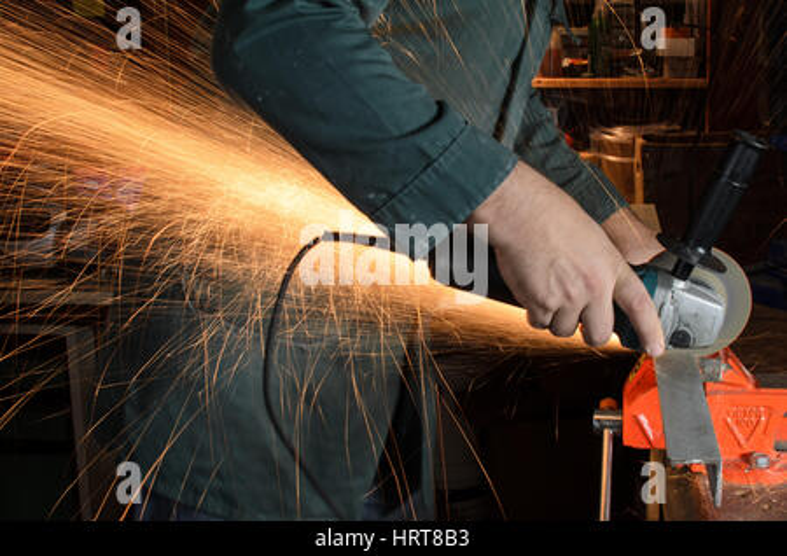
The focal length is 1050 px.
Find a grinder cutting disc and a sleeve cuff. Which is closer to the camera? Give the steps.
Grinder cutting disc: pixel (728, 292), depth ≈ 108.1 cm
Sleeve cuff: pixel (446, 191), depth ≈ 93.8 cm
Depths: 93.8 < 108.1
Closer: sleeve cuff
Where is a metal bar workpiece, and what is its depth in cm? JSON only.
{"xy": [688, 417], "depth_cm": 108.9}
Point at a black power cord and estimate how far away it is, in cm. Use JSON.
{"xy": [273, 336], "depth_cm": 118.8}
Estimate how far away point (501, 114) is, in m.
1.36
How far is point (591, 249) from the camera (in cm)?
97.0
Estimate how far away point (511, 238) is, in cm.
96.1
